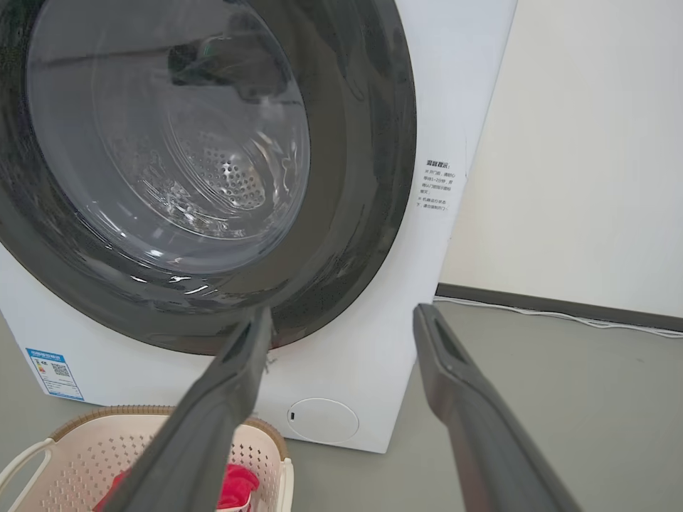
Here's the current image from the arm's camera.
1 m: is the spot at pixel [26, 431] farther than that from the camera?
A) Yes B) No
B
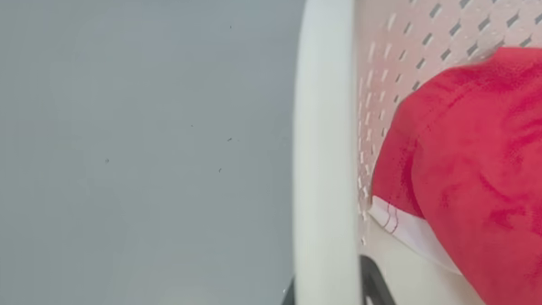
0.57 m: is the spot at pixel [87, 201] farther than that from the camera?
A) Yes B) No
B
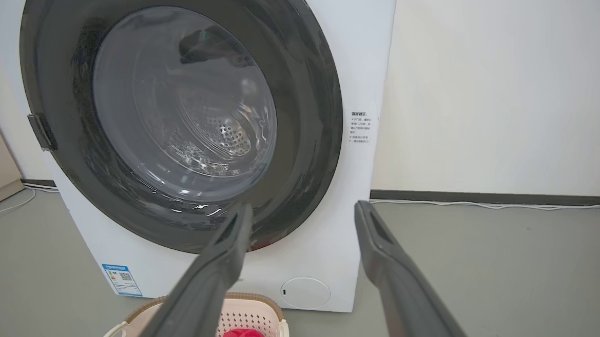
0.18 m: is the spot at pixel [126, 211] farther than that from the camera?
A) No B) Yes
B
